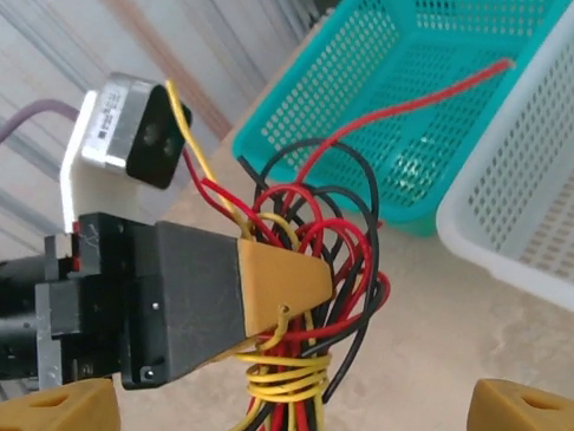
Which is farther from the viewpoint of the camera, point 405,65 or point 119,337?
point 405,65

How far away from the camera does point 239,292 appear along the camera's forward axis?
0.546 ft

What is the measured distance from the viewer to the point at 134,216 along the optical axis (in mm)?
214

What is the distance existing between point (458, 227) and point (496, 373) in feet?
0.440

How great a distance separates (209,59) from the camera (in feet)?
2.469

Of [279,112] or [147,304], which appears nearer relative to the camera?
[147,304]

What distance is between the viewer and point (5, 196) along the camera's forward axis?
0.607 meters

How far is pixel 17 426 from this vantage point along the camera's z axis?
7.1 centimetres

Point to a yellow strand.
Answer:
[287, 376]

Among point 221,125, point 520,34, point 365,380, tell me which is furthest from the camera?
point 221,125

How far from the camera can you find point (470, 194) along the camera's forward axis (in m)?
0.382

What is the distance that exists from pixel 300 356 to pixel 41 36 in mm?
579

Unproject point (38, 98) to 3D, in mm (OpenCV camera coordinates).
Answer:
(-317, -149, 598)

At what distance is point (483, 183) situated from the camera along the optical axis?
392mm

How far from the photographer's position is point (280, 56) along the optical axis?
84.6 centimetres

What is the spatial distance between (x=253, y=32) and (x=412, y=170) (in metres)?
0.414

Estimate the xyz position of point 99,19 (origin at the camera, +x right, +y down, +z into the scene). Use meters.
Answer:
(-0.246, -0.258, 0.620)

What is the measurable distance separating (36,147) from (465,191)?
53.7 cm
